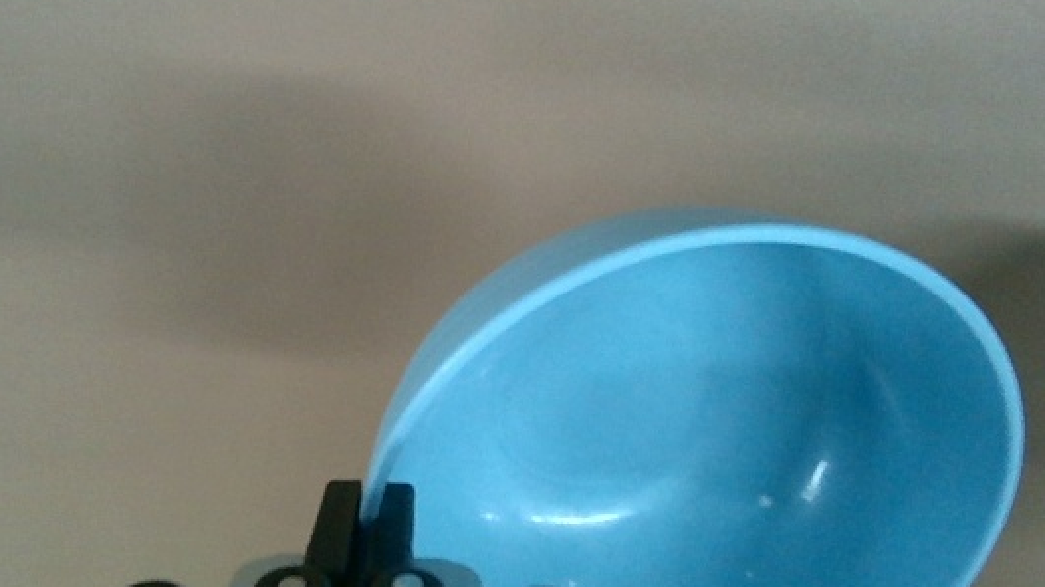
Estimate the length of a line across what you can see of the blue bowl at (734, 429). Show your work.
Actual size ≈ 12.1 cm
Edge pixels: (435, 329), (993, 542)
Apparent size = sqrt((993 - 435)^2 + (542 - 329)^2) = 597 px
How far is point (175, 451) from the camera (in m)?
0.432
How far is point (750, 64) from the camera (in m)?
0.335
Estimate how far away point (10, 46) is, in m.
0.344
